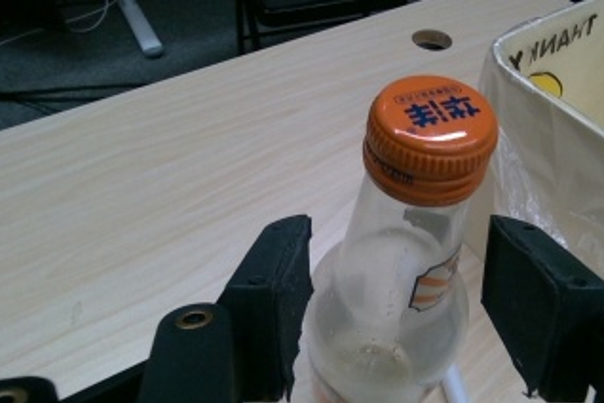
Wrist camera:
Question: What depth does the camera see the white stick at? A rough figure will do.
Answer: 247 mm

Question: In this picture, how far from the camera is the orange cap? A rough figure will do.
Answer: 73 mm

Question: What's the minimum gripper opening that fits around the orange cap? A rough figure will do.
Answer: 23 mm

